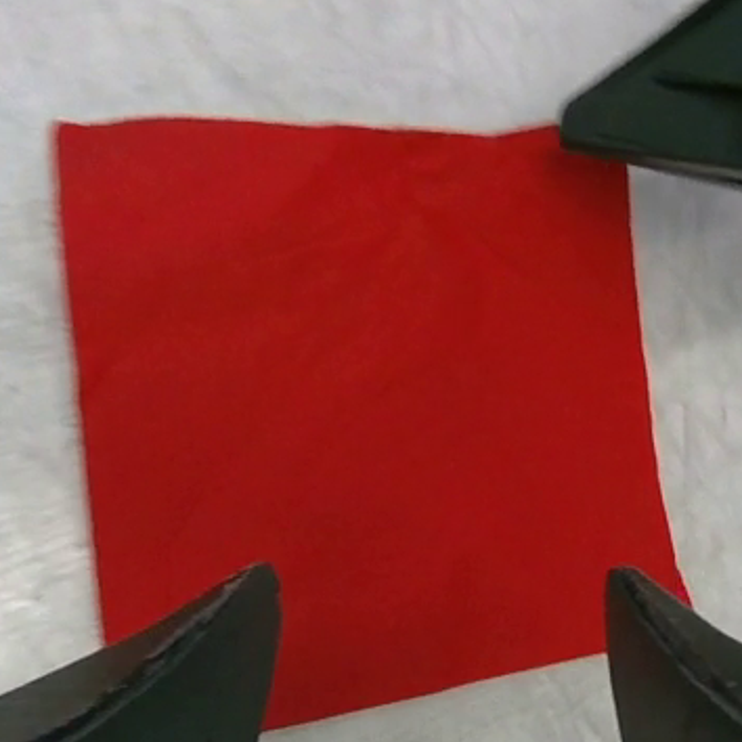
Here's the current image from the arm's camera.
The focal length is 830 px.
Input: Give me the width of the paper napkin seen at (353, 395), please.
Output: Around 20.8cm.
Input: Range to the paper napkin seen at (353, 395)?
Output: Around 27.9cm.
